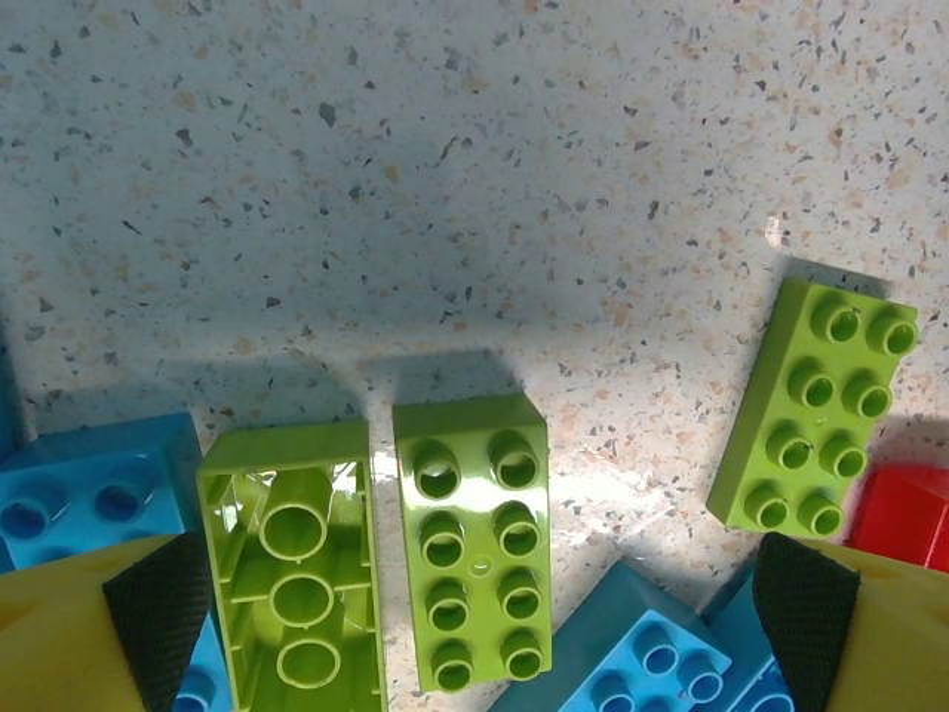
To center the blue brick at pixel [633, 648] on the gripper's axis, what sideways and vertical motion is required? Move the gripper 37 millimetres to the right and 53 millimetres down.
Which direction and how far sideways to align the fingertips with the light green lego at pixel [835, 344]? Roughly 80 millimetres to the right.
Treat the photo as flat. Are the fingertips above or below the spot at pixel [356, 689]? The fingertips appear above the spot at pixel [356, 689] in the photo.
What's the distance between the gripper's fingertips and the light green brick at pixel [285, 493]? It's 44 millimetres.
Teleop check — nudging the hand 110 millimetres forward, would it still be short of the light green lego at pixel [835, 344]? no
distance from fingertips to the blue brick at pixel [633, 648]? I'd put it at 69 millimetres.
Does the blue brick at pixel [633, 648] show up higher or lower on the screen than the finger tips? In the camera image, the blue brick at pixel [633, 648] appears lower than the finger tips.
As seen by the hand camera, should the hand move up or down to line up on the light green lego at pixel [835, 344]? Up, in its own frame.
